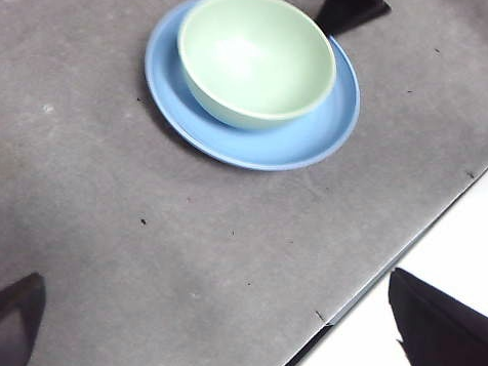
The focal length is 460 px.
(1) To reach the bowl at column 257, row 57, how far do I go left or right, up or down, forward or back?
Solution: 3.9 cm right, 1.3 cm up, 38.4 cm forward
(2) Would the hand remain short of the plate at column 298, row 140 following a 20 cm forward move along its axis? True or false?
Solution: true
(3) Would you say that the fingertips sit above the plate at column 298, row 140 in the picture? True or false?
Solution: false
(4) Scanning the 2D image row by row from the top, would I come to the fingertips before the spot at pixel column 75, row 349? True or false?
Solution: true
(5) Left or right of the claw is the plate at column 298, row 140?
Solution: right
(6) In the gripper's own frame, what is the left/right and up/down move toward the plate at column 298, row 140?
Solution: 7.3 cm right, 5.3 cm down
